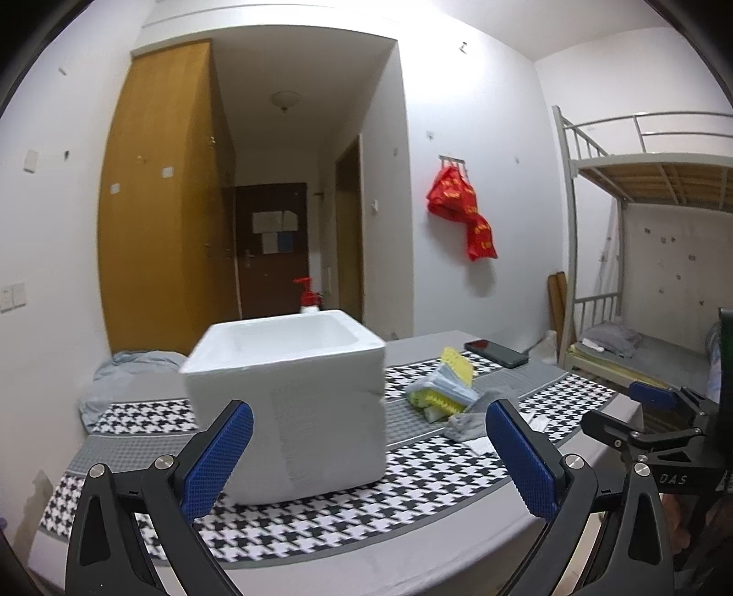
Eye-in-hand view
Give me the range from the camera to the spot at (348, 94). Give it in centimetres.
204.6 centimetres from the camera.
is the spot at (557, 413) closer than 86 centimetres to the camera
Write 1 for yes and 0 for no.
1
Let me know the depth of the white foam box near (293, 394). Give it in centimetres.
21.9 centimetres or so.
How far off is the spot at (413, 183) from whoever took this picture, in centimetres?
Maybe 146.9 centimetres.
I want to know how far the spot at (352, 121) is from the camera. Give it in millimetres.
The camera is 2218 millimetres from the spot at (352, 121).
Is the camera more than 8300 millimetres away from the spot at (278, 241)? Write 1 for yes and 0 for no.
0
